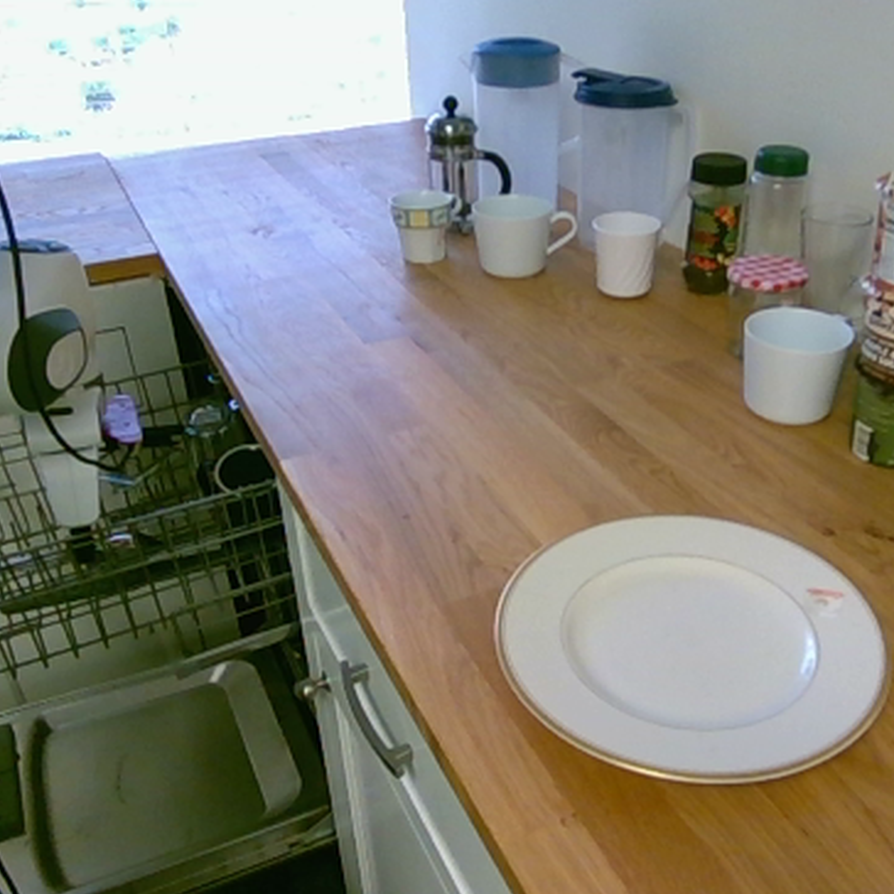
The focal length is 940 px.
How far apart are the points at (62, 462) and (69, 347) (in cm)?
11.8
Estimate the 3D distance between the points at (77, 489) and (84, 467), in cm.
2.3
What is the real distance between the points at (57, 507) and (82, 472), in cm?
4.1
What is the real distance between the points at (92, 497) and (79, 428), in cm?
6.8
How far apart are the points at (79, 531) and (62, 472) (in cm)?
14.2
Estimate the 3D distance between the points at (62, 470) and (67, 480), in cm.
1.0
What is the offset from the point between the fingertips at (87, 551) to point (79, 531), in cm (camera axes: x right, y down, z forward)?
0.7, -2.4, -3.0
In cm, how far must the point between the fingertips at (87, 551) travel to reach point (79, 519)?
14.4
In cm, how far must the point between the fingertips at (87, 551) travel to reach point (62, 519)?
14.7
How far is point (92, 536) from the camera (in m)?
1.02
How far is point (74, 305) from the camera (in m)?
0.88
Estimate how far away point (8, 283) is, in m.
0.82
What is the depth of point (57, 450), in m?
0.88
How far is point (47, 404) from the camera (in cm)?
82.7
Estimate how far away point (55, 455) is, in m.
0.89
